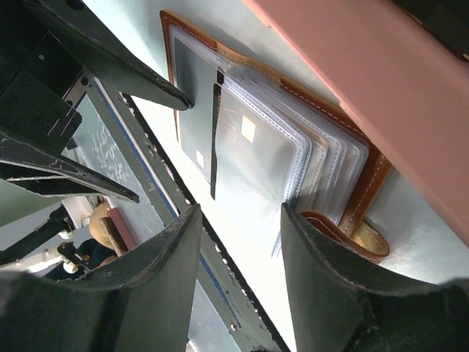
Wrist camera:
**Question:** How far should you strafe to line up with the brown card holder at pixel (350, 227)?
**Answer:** My estimate is 4.8 cm right.

